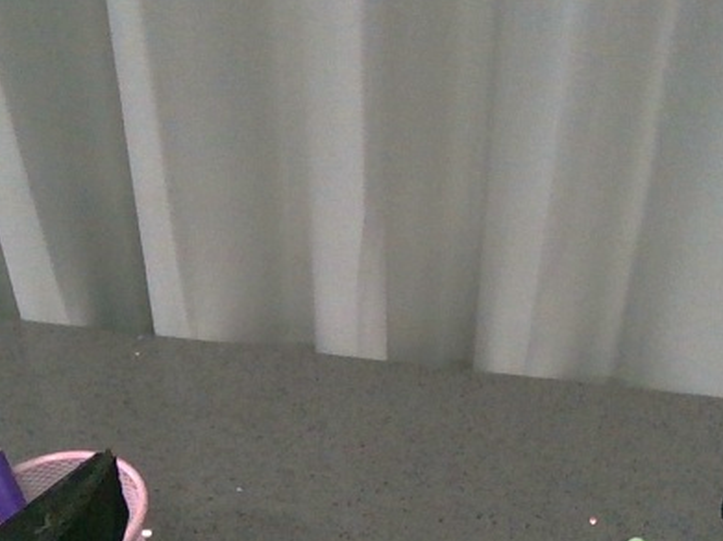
> how far between the spot at (692, 24) and the spot at (548, 311)
(in centimeters)
23.5
> Camera-to-spot at (368, 122) range, in centimeters?
55.4
> which is nearer, the spot at (692, 24) or the spot at (548, 311)
spot at (692, 24)
> Report the point-to-point distance between the spot at (564, 270) and the spot at (383, 48). (in centimeters)
22.5
> Compare the depth of the spot at (383, 48) and the spot at (337, 298); which is closer to the camera?
spot at (383, 48)
> Along the viewing direction, how far away is the spot at (564, 270), in centimeters?
59.6
